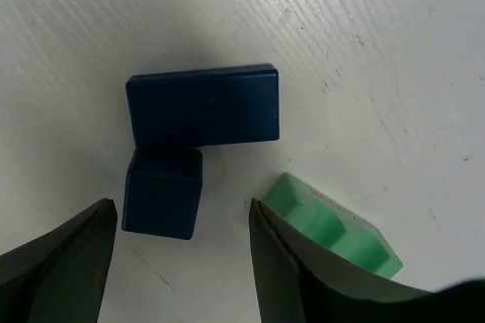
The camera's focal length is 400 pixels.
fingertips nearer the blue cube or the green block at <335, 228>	blue cube
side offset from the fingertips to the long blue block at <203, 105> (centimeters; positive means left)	-0.8
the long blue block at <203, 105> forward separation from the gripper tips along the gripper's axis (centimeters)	3.6
